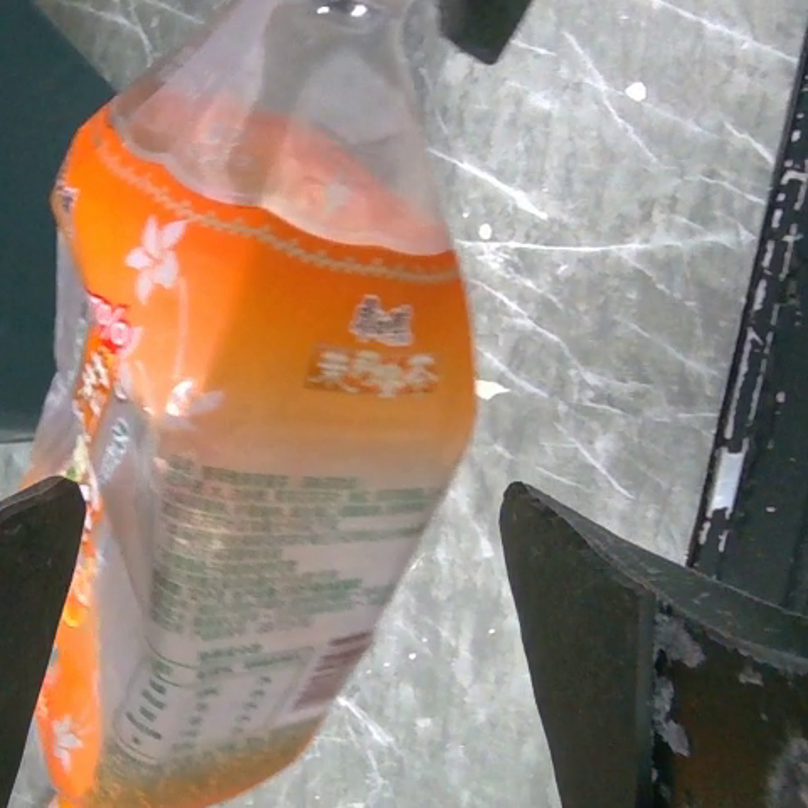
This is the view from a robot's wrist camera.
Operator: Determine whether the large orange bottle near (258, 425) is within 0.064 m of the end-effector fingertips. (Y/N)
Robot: Y
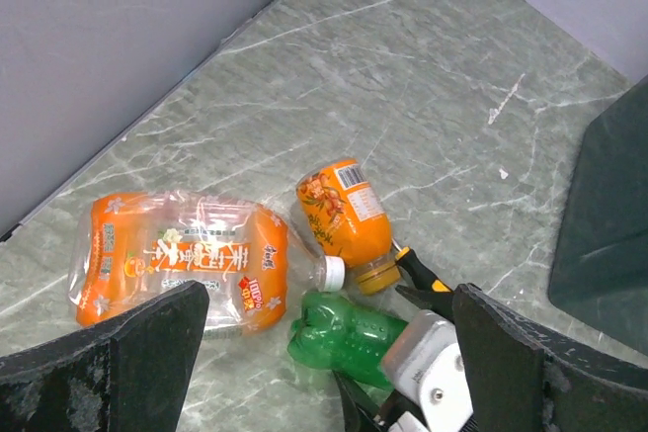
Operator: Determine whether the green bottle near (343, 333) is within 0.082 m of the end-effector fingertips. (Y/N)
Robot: N
